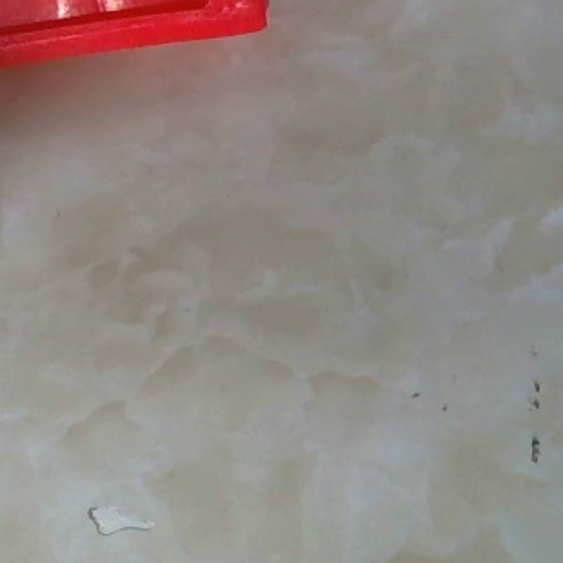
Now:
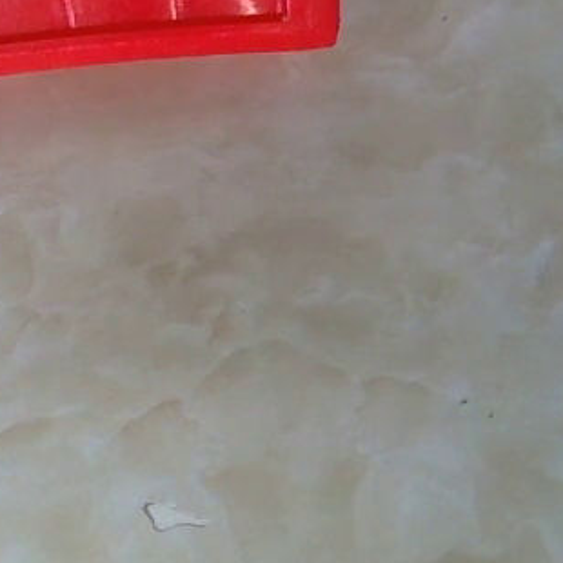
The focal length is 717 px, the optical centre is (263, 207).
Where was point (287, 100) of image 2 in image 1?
[230, 88]
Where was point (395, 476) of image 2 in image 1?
[343, 475]
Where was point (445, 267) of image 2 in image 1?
[396, 255]
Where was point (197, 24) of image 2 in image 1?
[119, 16]
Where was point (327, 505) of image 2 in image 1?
[274, 506]
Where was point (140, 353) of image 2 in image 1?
[83, 355]
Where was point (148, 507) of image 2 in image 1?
[92, 511]
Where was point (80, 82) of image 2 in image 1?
[21, 82]
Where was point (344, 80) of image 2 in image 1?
[288, 63]
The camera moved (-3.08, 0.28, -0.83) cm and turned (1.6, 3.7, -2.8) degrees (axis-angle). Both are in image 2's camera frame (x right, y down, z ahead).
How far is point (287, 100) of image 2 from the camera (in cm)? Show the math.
In image 1: (230, 88)
Lens distortion: small
With the camera's turn undone = (230, 88) rotated by (-1.6, -3.7, 2.8) degrees = (189, 105)
Shift in x = 189 - 287 = -98 px
Pixels from centre = 189 - 263 = -74 px
Depth = (focal length * move right - pixels from centre * move ahead) / shift = (717 * (-3.08) - (-74) * (-0.83)) / (-98) = (-2208.36 - 61.42) / (-98) = -2269.78 / (-98) = 23.2 cm
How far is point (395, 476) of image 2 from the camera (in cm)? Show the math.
In image 1: (343, 475)
Lens distortion: small
With the camera's turn undone = (343, 475) rotated by (-1.6, -3.7, 2.8) degrees = (283, 499)
Shift in x = 283 - 395 = -112 px
Pixels from centre = 283 - 263 = 20 px
Depth = (focal length * move right - pixels from centre * move ahead) / shift = (717 * (-3.08) - 20 * (-0.83)) / (-112) = (-2208.36 - (-16.6)) / (-112) = -2191.76 / (-112) = 19.6 cm
